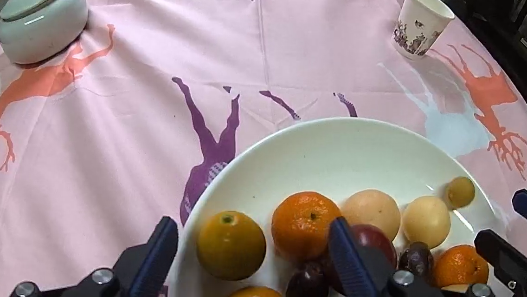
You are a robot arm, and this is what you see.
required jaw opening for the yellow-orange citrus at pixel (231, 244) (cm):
3.9
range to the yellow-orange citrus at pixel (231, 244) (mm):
143
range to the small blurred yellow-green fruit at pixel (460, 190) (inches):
7.1
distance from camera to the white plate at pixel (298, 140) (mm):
201
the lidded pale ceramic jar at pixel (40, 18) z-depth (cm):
24.8
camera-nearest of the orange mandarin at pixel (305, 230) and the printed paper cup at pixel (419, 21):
orange mandarin
